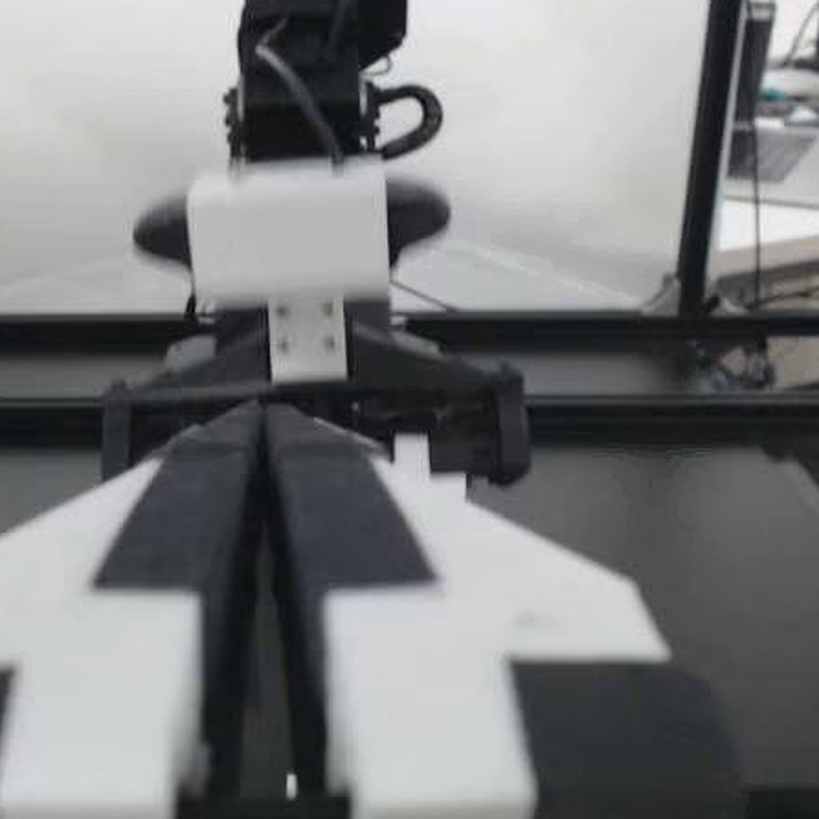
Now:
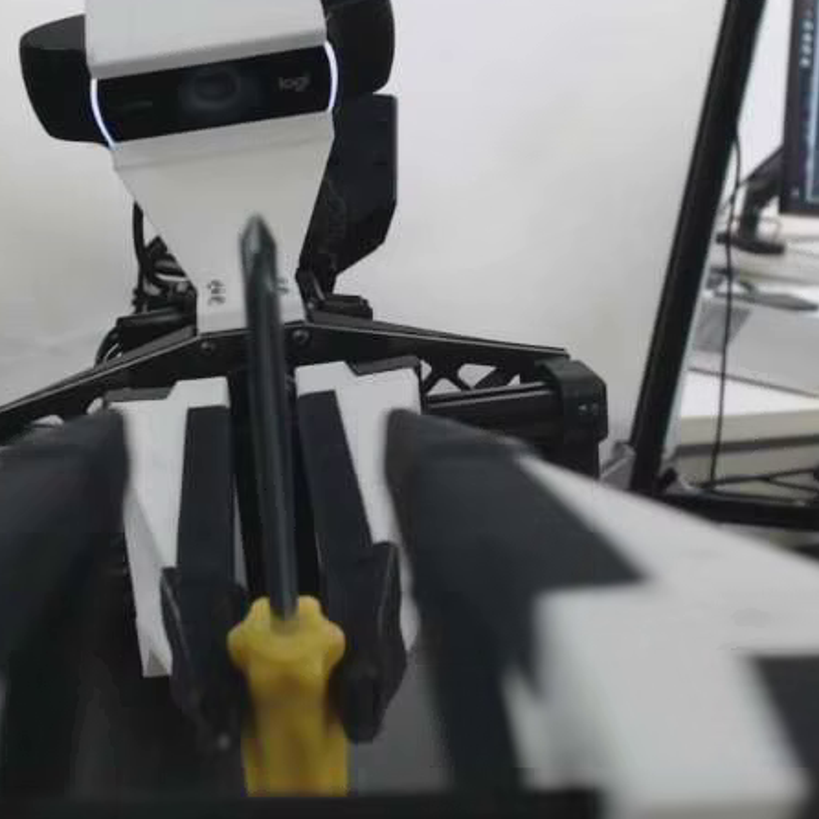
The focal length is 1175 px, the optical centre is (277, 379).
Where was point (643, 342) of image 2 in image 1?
[680, 184]
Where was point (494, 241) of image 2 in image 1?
[538, 109]
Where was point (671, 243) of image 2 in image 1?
[696, 93]
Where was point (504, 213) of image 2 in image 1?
[543, 84]
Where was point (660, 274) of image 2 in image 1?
[689, 122]
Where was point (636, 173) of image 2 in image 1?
[659, 33]
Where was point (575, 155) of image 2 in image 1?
[602, 23]
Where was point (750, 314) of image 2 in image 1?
[815, 141]
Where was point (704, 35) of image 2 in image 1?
out of view
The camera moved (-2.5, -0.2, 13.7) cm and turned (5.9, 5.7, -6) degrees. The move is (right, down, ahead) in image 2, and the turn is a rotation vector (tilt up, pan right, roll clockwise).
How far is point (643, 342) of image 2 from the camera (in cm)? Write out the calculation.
In image 1: (680, 184)
Lens distortion: small
Corrected for the turn = (680, 184) rotated by (-5.9, -5.7, 6) degrees = (561, 346)
Parallax in x = 561 − 643 = -82 px
Pixels from centre = 561 − 277 = 284 px
Depth = (focal length × move right − pixels from centre × move ahead) ÷ parallax = (1175 × (-2.5) − 284 × 13.7) ÷ (-82) = (-2937.5 − 3890.8) ÷ (-82) = -6828.3 ÷ (-82) = 83.3 cm
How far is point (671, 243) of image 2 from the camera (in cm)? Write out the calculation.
In image 1: (696, 93)
Lens distortion: small
Corrected for the turn = (696, 93) rotated by (-5.9, -5.7, 6) degrees = (582, 262)
Parallax in x = 582 − 671 = -89 px
Pixels from centre = 582 − 277 = 305 px
Depth = (focal length × move right − pixels from centre × move ahead) ÷ parallax = (1175 × (-2.5) − 305 × 13.7) ÷ (-89) = (-2937.5 − 4178.5) ÷ (-89) = -7116 ÷ (-89) = 80.0 cm
